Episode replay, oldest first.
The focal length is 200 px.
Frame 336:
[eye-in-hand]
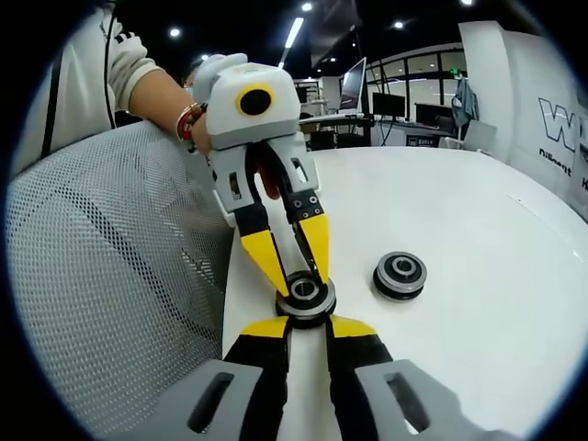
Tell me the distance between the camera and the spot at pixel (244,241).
123 mm
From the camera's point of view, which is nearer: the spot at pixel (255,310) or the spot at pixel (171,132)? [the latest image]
The spot at pixel (255,310)
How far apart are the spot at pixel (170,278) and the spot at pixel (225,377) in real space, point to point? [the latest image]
126 mm
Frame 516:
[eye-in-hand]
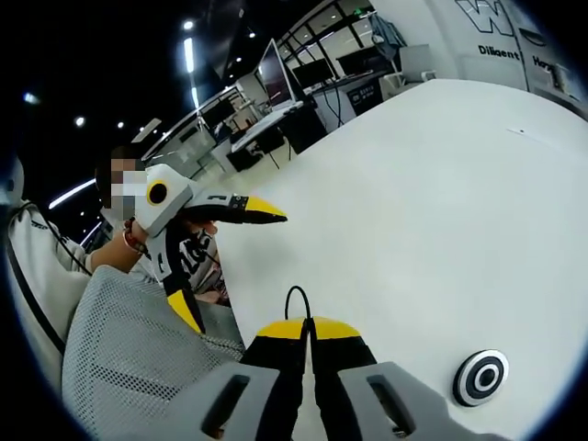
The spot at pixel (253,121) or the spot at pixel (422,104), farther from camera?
The spot at pixel (253,121)
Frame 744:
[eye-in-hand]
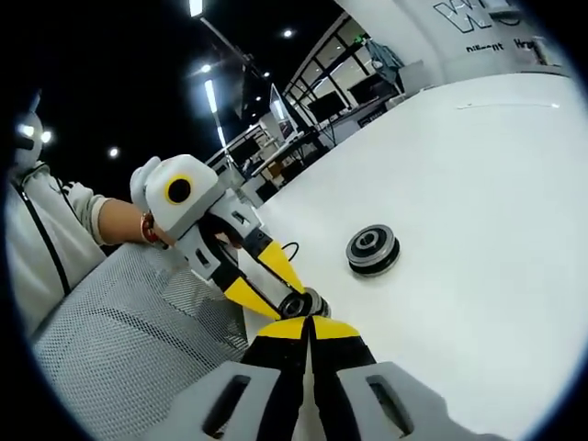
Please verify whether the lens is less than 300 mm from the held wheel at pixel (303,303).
Yes
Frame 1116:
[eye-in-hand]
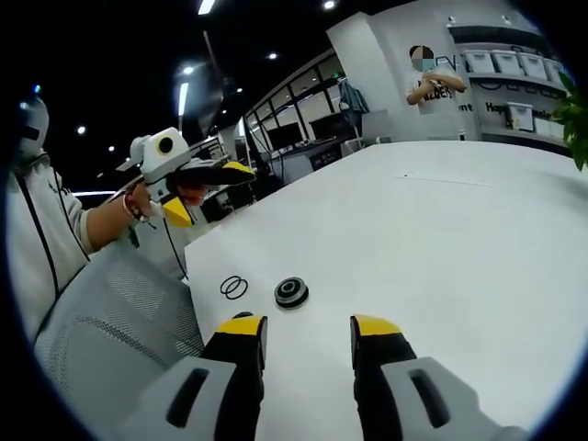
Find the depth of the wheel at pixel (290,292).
225 mm
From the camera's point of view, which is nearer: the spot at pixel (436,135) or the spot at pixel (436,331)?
The spot at pixel (436,331)
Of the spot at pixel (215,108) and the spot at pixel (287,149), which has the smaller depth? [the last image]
The spot at pixel (215,108)
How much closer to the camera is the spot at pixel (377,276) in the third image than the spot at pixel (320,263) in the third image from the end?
81 mm
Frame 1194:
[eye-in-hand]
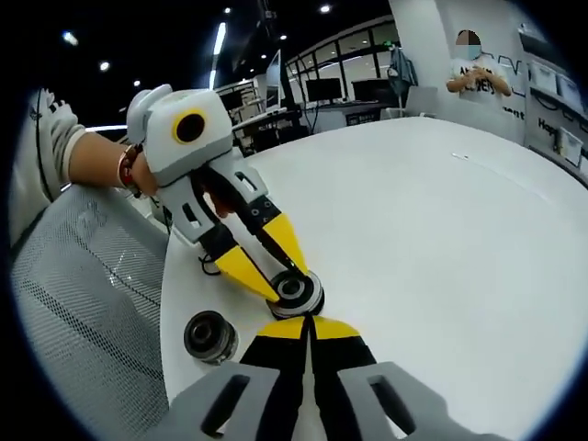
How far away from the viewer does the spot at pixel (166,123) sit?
95 mm
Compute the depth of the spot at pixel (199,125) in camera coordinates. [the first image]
167 mm
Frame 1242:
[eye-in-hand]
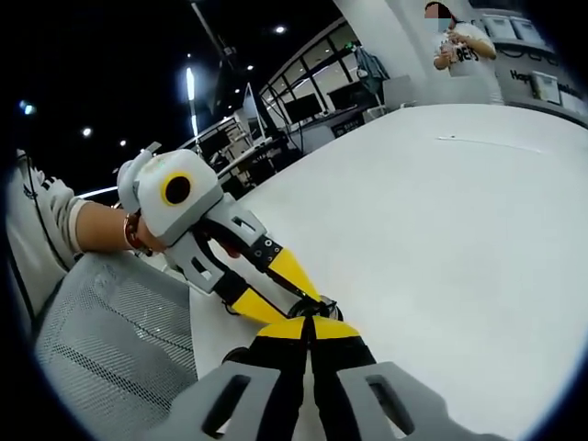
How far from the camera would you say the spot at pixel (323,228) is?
254 mm
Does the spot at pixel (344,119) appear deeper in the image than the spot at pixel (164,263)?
Yes
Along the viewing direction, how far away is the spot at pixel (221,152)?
3492 mm
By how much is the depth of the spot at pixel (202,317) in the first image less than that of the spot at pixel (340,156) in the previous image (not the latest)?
251 mm
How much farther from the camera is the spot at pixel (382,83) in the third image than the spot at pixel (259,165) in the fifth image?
1424 mm
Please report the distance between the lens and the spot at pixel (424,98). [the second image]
437 mm
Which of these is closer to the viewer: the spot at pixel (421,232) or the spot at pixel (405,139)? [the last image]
The spot at pixel (421,232)
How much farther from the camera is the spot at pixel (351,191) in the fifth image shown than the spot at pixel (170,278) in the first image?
120 mm
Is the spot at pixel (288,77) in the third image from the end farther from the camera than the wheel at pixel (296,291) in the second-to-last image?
Yes
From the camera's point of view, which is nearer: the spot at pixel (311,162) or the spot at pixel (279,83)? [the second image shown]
The spot at pixel (311,162)
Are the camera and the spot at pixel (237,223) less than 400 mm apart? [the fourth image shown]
No
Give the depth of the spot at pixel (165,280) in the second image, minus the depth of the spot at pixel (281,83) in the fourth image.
-3331 mm
